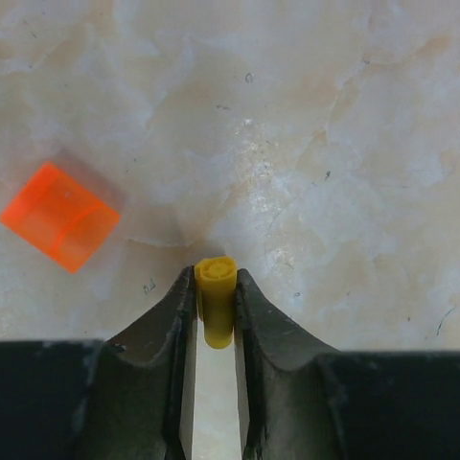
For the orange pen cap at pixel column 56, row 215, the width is 1.2 inches.
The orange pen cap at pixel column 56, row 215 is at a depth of 4.9 inches.
